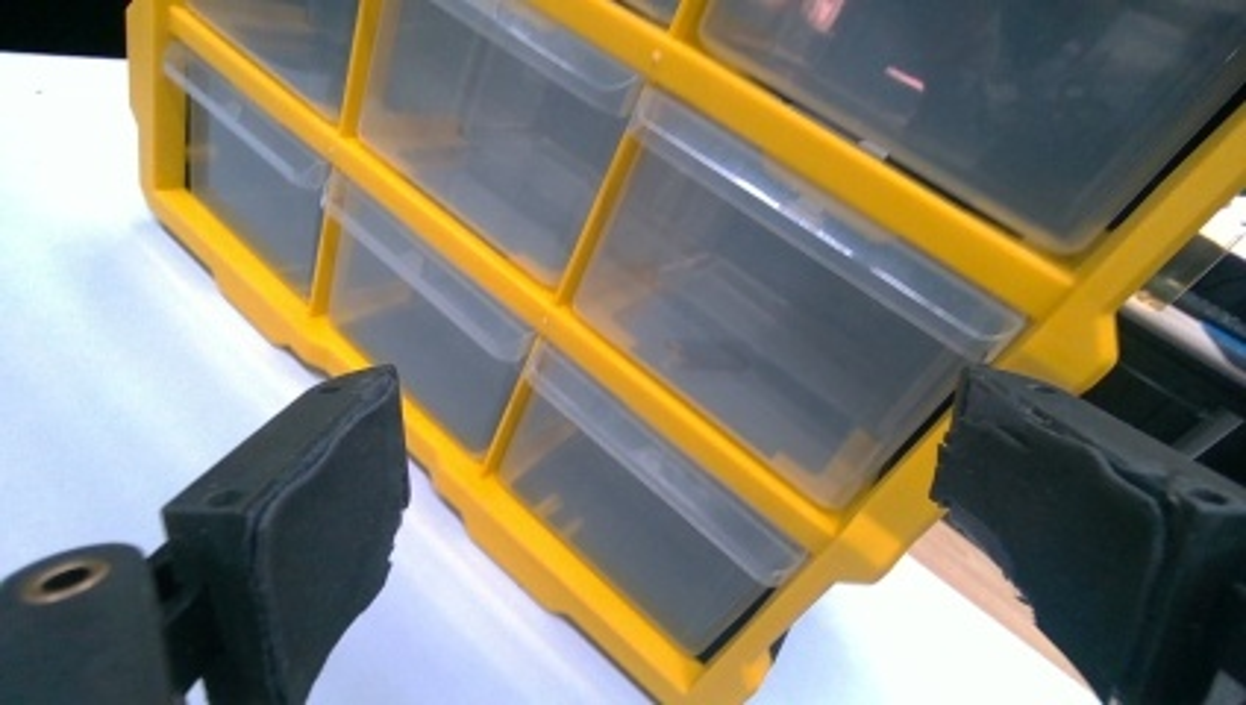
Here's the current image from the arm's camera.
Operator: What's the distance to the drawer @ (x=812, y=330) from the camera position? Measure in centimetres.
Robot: 18.1 cm
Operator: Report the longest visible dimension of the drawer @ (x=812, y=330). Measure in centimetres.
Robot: 11.1 cm
